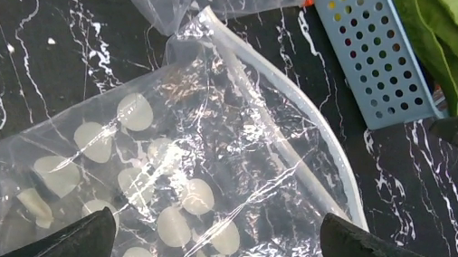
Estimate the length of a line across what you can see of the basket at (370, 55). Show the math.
Actual size ~ 7.6 cm
Edges: (336, 54), (401, 24)
Size in the image = sqrt((401 - 336)**2 + (54 - 24)**2) = 72 px
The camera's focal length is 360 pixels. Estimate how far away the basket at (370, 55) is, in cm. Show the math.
Depth = focal length * actual size / size in the image = 360 * 7.6 / 72 = 38.0 cm
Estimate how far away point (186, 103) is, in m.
0.30
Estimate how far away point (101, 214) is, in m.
0.14
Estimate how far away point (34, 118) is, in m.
0.23
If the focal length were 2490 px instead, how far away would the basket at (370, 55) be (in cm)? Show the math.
Depth = focal length * actual size / size in the image = 2490 * 7.6 / 72 = 262.8 cm
